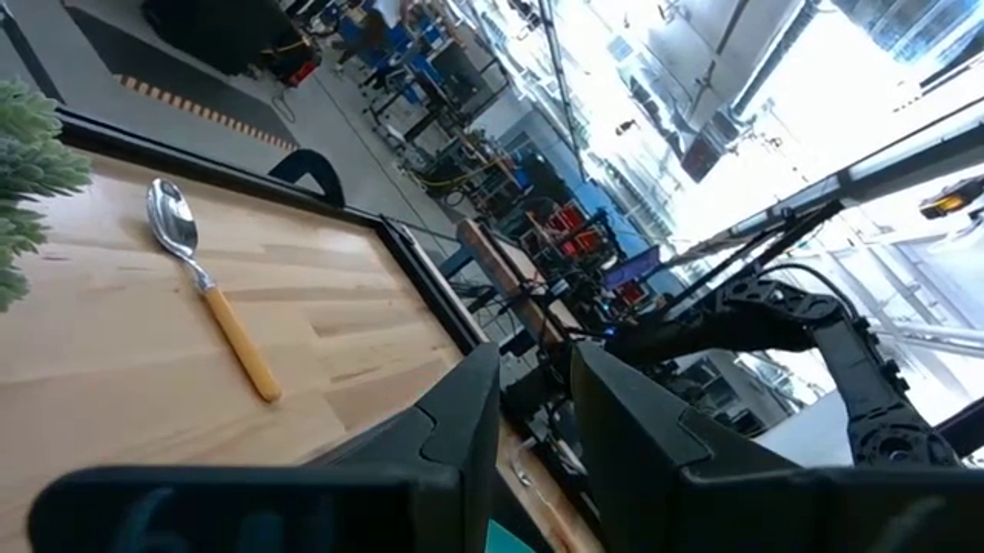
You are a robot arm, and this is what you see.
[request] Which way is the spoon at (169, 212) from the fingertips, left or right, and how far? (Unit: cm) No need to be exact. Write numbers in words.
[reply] Left: twenty-six centimetres.
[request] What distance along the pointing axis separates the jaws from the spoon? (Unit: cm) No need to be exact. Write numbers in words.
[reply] Twenty-seven centimetres.
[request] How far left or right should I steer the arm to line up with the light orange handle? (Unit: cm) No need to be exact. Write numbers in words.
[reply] Left: nineteen centimetres.
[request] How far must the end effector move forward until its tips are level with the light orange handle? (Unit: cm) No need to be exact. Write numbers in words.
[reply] Twenty-three centimetres.
